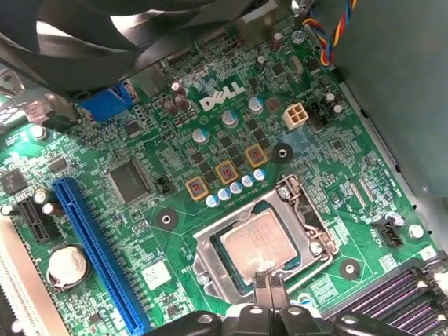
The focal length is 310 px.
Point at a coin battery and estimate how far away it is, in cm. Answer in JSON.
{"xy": [67, 267], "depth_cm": 16.3}
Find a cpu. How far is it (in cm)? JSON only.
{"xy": [258, 243], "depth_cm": 16.6}
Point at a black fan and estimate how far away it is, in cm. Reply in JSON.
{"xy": [118, 16], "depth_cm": 9.5}
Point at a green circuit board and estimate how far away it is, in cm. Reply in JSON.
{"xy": [142, 212], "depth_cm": 17.3}
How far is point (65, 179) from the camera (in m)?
0.164
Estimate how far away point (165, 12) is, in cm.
12.7
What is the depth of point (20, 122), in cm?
17.5
